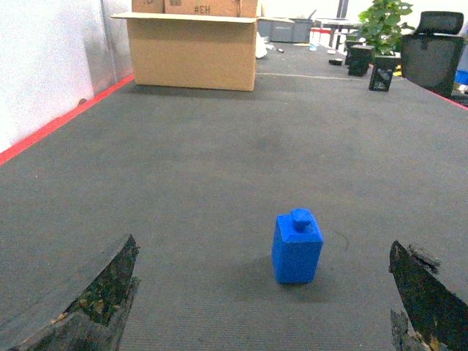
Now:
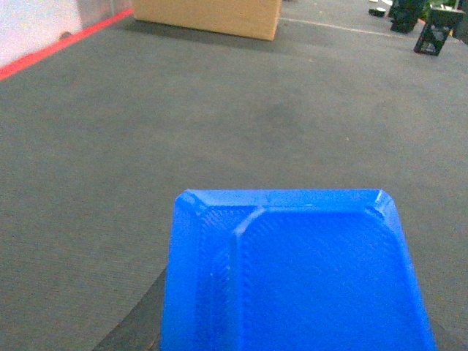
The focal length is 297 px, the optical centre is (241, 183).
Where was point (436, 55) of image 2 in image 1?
[387, 90]
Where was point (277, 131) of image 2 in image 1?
[268, 155]
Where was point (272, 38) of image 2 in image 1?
[252, 89]
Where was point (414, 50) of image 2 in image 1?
[369, 88]
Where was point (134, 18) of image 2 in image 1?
[136, 83]
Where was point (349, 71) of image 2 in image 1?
[318, 108]
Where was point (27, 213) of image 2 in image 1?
[94, 223]
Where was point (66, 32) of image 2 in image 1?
[82, 99]
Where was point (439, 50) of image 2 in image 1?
[388, 87]
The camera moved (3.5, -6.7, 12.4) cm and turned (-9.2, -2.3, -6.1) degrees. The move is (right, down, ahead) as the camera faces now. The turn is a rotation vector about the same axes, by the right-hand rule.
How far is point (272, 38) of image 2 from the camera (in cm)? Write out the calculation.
Same point in image 1: (252, 89)
Lens distortion: small
Corrected for the turn = (252, 89) rotated by (9.2, 2.3, 6.1) degrees = (278, 35)
Disparity in x = 278 − 272 = 6 px, too small to triangulate
Estimated depth ≈ 93.8 cm
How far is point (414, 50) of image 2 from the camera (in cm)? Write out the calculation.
Same point in image 1: (369, 88)
Lens distortion: small
Corrected for the turn = (369, 88) rotated by (9.2, 2.3, 6.1) degrees = (405, 46)
Disparity in x = 405 − 414 = -9 px, too small to triangulate
Estimated depth ≈ 104.3 cm
